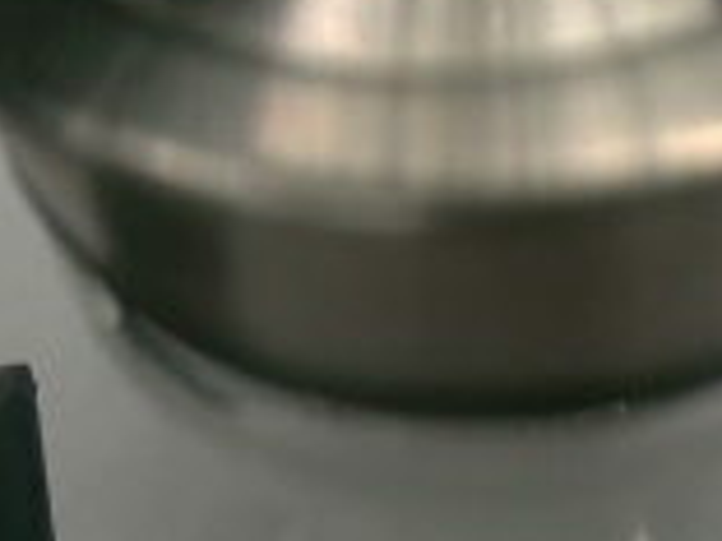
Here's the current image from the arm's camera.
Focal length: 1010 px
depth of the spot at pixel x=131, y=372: 162 mm
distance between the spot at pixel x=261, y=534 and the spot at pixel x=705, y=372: 69 mm
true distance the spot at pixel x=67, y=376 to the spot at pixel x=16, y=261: 27 mm
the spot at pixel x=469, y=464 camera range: 143 mm
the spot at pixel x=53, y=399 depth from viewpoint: 162 mm
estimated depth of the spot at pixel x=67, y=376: 164 mm
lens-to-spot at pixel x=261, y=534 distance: 143 mm
